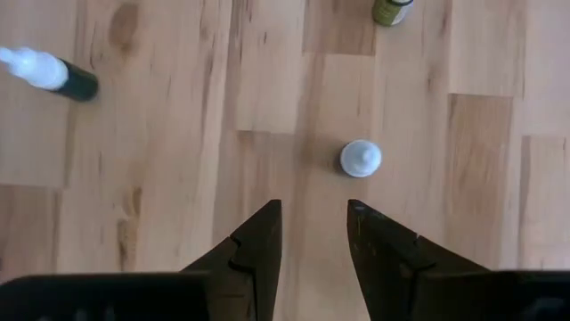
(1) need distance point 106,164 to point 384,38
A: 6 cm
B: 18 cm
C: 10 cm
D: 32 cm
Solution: B
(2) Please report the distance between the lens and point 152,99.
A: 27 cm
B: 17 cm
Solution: B
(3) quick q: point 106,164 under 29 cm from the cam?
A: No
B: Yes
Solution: B
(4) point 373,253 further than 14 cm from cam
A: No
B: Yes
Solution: A
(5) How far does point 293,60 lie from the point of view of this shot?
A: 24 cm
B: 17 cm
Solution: B
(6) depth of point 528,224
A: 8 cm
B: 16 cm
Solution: B
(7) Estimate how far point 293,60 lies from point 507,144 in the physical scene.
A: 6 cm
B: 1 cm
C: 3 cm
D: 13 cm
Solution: D
